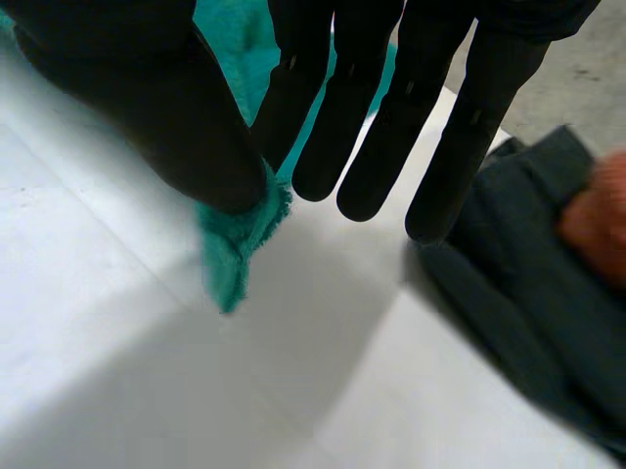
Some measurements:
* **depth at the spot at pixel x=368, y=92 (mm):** 131
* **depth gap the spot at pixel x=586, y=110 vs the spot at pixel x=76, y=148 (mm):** 311
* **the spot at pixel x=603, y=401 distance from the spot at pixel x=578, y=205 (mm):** 98
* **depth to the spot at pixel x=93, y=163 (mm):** 172
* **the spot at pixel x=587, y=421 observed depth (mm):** 189
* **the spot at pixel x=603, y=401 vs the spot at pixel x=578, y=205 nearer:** spot at pixel x=603, y=401
